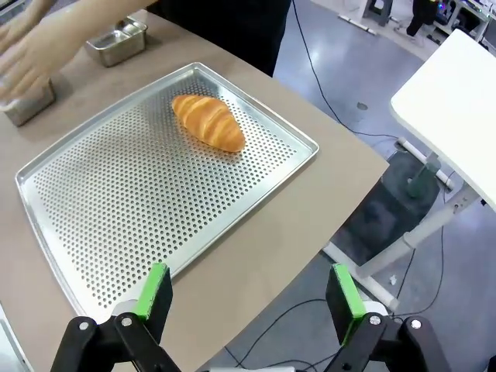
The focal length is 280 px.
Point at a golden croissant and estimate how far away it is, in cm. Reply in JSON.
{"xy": [205, 116], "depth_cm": 38.6}
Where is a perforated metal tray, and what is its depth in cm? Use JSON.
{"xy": [128, 194], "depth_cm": 36.1}
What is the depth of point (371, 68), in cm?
218.2
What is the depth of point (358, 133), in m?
1.72
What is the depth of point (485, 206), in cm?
149.9
